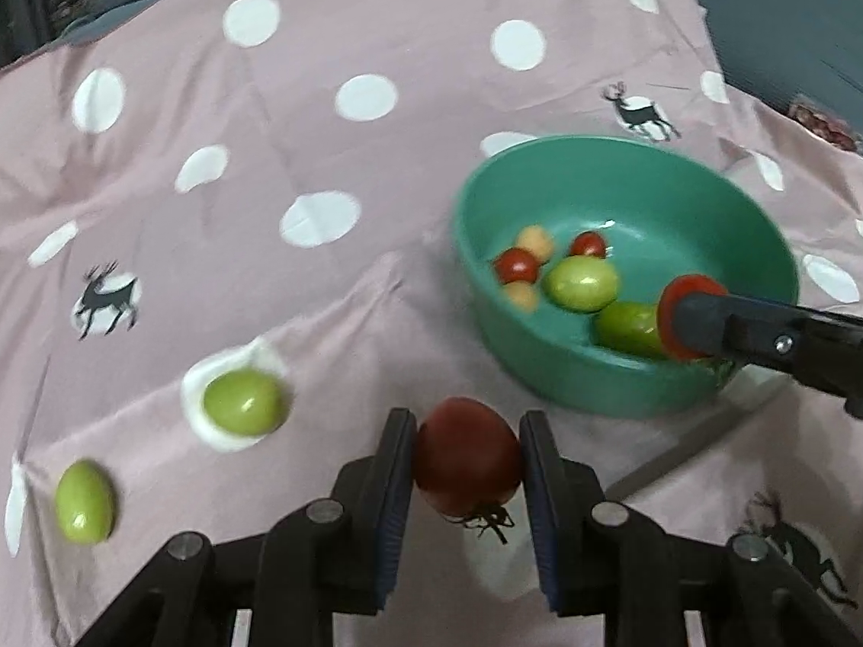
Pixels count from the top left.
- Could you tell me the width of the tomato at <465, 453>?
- 0.029 metres
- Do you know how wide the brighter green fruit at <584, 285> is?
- 0.050 metres
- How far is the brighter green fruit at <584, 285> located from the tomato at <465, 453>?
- 0.199 metres
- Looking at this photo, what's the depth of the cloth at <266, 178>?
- 0.406 metres
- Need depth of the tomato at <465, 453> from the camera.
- 0.107 metres
